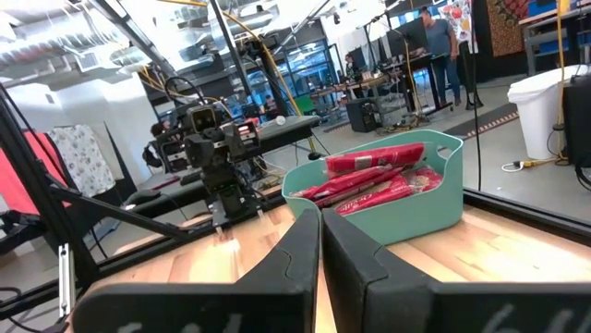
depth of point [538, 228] Roughly 37.9 cm from the viewpoint.
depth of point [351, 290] Roughly 6.9 cm from the viewpoint.
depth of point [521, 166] Roughly 211.2 cm from the viewpoint.
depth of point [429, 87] Roughly 387.2 cm from the viewpoint.
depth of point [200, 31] Roughly 470.8 cm from the viewpoint.
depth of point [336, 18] Roughly 467.1 cm from the viewpoint.
